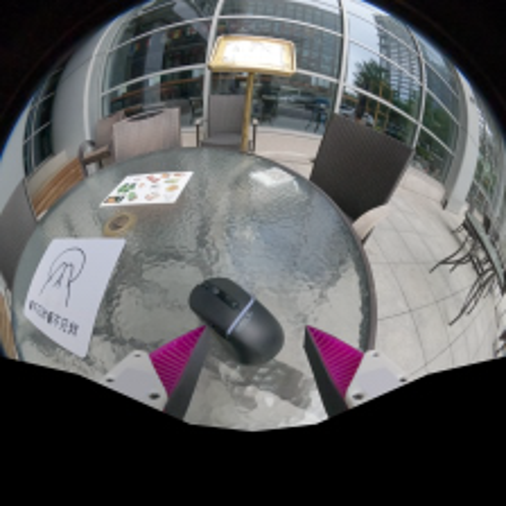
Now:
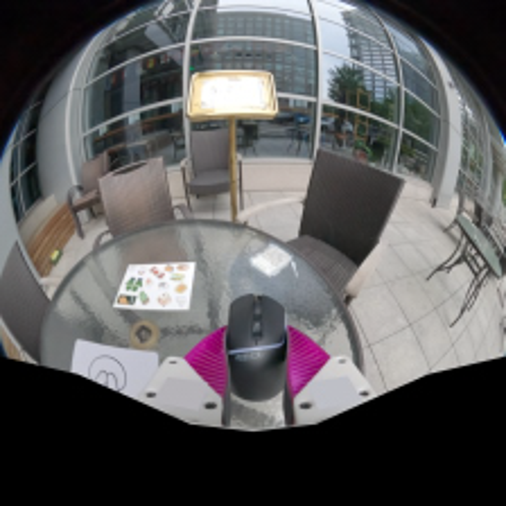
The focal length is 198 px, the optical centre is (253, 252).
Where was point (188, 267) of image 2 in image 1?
[185, 175]
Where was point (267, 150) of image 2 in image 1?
[284, 122]
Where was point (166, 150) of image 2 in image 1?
[183, 115]
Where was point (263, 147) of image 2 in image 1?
[280, 123]
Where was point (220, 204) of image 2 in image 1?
hidden
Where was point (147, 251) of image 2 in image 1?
[148, 166]
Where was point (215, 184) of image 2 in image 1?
[228, 144]
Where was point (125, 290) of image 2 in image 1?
[116, 193]
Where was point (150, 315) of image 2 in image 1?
[133, 208]
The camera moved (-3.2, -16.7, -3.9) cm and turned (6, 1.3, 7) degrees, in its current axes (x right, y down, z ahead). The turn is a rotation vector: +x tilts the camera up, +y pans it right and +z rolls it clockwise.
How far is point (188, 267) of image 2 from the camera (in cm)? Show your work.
Same point in image 1: (185, 175)
Lens distortion: too large to triangulate
Estimated depth ≈ 51.4 cm
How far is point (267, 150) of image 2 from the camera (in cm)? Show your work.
Same point in image 1: (284, 122)
Lens distortion: too large to triangulate
Estimated depth ≈ 272.5 cm
